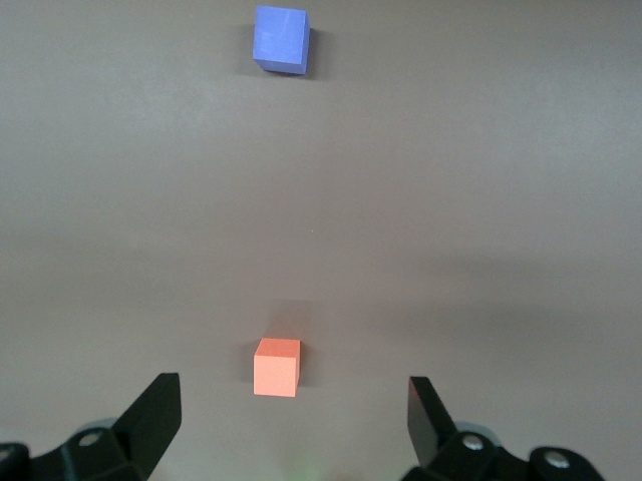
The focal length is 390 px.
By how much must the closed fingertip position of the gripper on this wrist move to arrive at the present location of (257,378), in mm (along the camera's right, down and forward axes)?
(-86, 139, 400)

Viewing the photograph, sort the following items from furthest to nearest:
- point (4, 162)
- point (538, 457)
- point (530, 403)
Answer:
1. point (530, 403)
2. point (4, 162)
3. point (538, 457)

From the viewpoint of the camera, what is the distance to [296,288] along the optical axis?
593mm

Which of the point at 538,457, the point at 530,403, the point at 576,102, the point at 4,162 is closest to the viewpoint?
the point at 538,457

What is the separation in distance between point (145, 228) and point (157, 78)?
216 millimetres

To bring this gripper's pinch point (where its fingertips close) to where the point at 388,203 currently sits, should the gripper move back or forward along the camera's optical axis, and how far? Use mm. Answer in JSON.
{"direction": "forward", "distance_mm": 397}

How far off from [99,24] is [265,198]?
323 mm

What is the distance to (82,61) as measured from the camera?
1.749ft

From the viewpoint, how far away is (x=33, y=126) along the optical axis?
1.816 ft

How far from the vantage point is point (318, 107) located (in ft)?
1.758

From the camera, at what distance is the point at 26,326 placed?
2.038 feet

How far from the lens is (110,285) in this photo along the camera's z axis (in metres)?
0.602

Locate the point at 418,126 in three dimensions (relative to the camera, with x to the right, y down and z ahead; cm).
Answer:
(13.2, -16.0, 53.7)

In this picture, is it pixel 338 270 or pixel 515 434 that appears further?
pixel 515 434

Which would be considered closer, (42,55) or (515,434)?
(42,55)

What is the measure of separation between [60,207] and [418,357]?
59.3 cm

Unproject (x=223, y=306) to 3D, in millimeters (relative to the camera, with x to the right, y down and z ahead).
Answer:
(-156, 100, 603)

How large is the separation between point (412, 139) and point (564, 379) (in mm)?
448

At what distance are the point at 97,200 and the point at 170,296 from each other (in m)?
0.177

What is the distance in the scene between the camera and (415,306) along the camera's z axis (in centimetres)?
59.2

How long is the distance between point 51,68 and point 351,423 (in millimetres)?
698

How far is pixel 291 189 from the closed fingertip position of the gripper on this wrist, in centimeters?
42.1

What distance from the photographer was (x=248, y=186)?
0.562 m

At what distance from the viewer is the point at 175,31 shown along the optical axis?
1.710 feet

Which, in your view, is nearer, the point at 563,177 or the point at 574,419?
the point at 563,177

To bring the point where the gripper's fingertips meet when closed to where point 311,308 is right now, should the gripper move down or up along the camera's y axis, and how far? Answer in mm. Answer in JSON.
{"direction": "down", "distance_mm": 42}

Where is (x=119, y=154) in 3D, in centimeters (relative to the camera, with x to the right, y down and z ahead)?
(-29.5, -12.7, 55.8)
